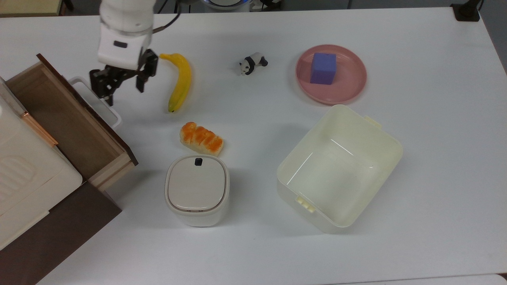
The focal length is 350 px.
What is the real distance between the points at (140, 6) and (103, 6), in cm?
6.7
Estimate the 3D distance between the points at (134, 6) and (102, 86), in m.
0.21
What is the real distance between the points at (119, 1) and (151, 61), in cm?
20.8
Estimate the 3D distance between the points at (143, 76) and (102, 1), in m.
0.21
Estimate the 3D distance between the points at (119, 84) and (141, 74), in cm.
5.3
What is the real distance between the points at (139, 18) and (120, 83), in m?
0.18
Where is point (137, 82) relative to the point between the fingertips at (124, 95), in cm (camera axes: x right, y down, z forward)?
2.5, -2.9, 0.9
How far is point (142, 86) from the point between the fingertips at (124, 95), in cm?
4.3
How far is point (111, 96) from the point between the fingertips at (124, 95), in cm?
5.0
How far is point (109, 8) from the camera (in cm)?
55.4
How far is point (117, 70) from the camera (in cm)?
68.0
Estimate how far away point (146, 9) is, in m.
0.56
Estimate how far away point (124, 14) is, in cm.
55.6
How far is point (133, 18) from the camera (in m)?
0.57
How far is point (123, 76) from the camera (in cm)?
69.5
